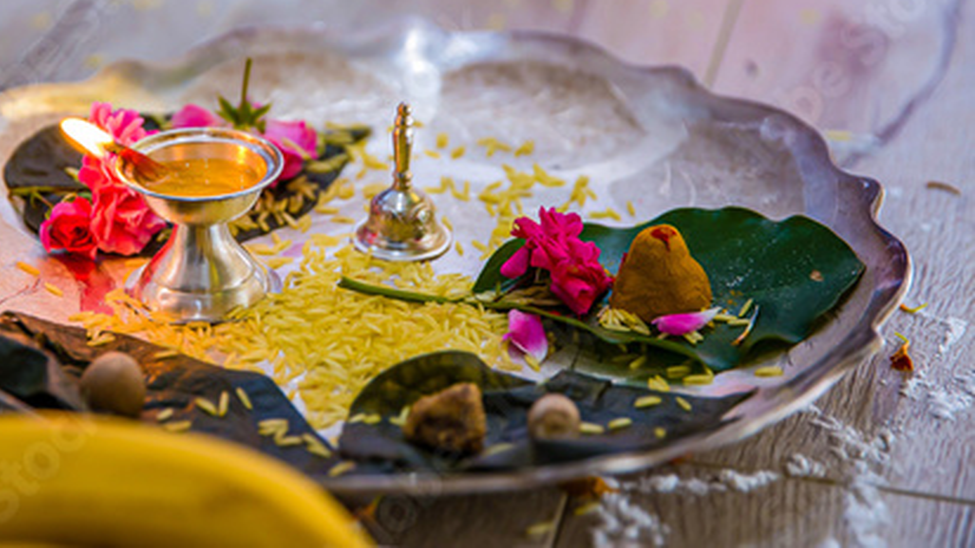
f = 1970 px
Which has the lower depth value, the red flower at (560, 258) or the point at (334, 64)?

red flower at (560, 258)

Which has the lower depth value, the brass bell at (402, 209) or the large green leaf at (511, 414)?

large green leaf

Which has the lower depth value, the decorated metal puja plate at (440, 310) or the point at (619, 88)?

decorated metal puja plate at (440, 310)

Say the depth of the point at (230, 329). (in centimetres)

61.7

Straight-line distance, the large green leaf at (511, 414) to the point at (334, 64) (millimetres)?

230

